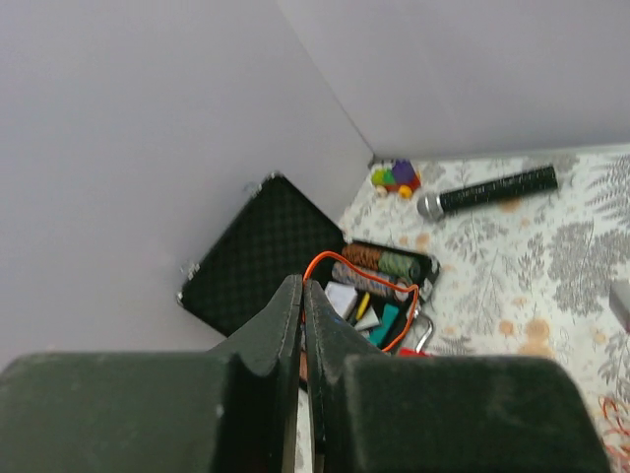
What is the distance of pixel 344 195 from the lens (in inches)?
36.87

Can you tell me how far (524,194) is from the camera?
0.64 meters

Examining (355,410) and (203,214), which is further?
(203,214)

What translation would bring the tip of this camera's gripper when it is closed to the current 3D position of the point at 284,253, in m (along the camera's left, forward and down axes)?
(0.042, 0.597, 0.008)

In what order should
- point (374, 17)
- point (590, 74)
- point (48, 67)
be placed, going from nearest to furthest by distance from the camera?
1. point (48, 67)
2. point (590, 74)
3. point (374, 17)

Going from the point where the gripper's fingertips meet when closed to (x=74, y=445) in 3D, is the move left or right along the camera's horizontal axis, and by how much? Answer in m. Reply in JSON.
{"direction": "left", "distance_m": 0.017}

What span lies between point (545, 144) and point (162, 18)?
0.71 meters

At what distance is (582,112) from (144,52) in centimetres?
72.1

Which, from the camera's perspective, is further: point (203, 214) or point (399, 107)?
point (399, 107)

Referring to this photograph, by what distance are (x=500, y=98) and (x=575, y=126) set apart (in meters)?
0.13

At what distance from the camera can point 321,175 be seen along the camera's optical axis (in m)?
0.88

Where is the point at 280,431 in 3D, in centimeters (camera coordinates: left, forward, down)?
(0.4, 6.1, 3.0)

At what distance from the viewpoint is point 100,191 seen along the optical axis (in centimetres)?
58.7

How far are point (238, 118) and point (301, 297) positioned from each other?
0.67 metres

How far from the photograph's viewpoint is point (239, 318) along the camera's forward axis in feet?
2.31

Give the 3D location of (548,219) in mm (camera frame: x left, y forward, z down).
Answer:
(-381, 603, -33)

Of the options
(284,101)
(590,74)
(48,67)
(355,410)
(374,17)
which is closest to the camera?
(355,410)

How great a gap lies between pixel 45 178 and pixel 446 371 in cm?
64.4

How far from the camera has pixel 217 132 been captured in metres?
0.70

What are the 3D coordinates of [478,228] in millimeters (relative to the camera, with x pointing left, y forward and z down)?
(-299, 671, -21)

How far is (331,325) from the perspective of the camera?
95mm

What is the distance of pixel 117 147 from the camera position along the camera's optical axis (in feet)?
1.96

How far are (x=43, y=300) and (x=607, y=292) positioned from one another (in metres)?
0.77

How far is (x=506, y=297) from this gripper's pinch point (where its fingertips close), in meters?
0.52

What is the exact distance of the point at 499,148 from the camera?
0.77 m

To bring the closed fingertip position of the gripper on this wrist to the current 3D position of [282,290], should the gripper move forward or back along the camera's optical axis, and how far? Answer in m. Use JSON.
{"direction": "back", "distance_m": 0.023}

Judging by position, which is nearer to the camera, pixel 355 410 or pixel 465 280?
pixel 355 410
